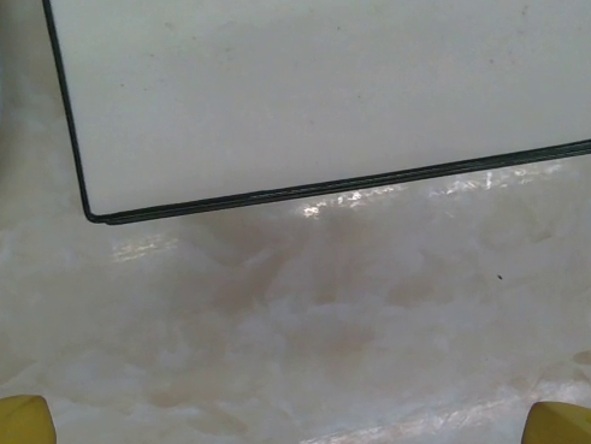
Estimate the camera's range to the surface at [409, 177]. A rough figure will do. about 20 cm
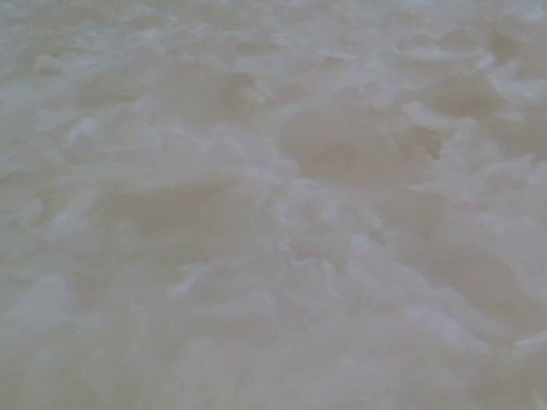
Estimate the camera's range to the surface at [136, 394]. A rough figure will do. about 17 cm
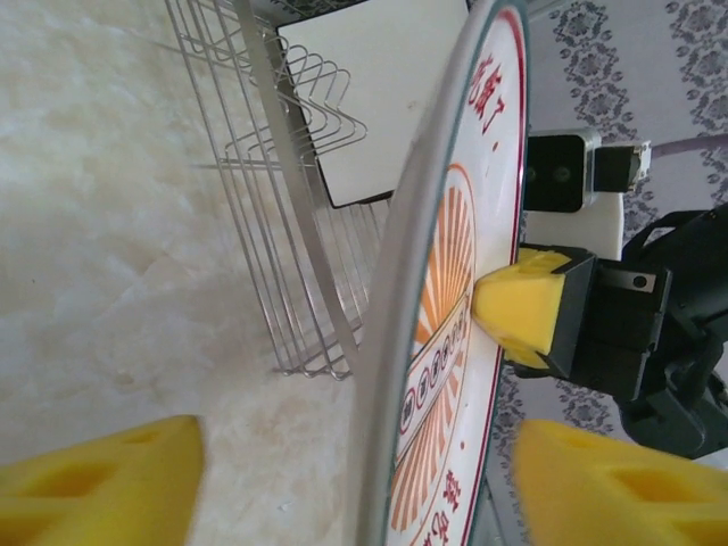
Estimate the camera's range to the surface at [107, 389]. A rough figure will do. about 28 cm
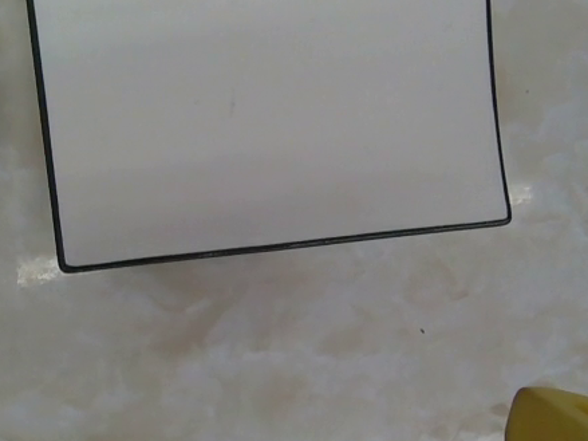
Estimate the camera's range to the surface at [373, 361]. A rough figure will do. about 28 cm
